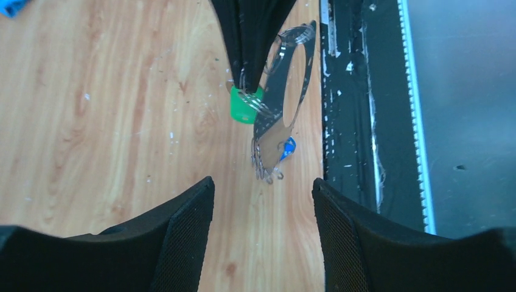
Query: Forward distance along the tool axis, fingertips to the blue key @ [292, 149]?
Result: 14.6cm.
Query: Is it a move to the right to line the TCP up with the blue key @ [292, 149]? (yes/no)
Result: Yes.
